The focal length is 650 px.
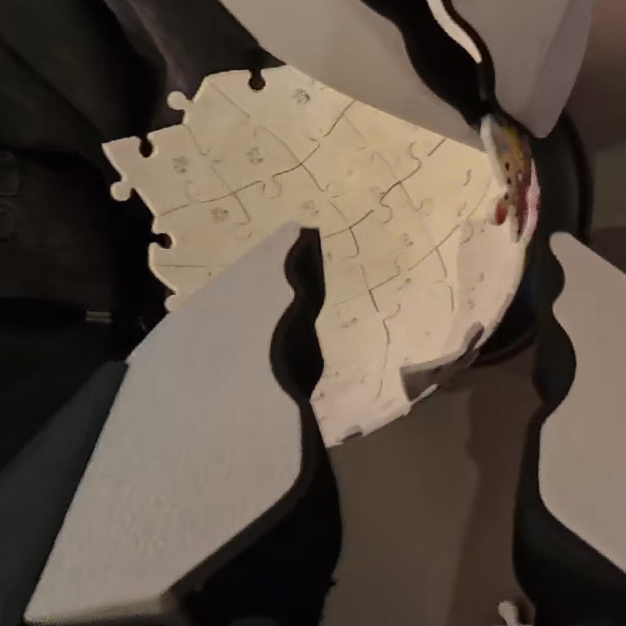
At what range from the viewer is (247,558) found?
0.227 ft

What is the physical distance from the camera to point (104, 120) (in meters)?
0.451

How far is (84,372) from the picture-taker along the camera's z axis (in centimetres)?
47.7

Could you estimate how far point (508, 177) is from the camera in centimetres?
12.3

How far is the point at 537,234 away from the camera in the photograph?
0.171 m

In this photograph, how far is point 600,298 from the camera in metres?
0.097

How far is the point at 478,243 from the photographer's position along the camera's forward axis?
0.607 ft

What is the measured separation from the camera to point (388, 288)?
0.695 ft

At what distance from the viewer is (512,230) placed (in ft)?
0.426

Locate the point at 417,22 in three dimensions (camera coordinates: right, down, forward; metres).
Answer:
(0.019, -0.051, 0.109)
